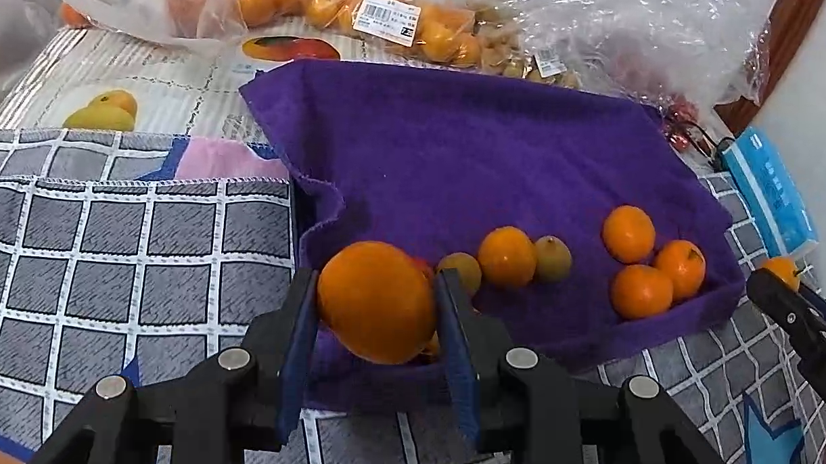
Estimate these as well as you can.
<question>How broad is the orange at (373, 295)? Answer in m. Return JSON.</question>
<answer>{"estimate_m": 0.035}</answer>
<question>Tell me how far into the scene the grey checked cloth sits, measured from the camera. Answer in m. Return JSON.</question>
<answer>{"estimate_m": 0.168}</answer>
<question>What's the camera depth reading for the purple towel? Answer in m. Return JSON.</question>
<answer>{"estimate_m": 0.275}</answer>
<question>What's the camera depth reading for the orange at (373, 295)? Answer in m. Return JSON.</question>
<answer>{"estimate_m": 0.104}</answer>
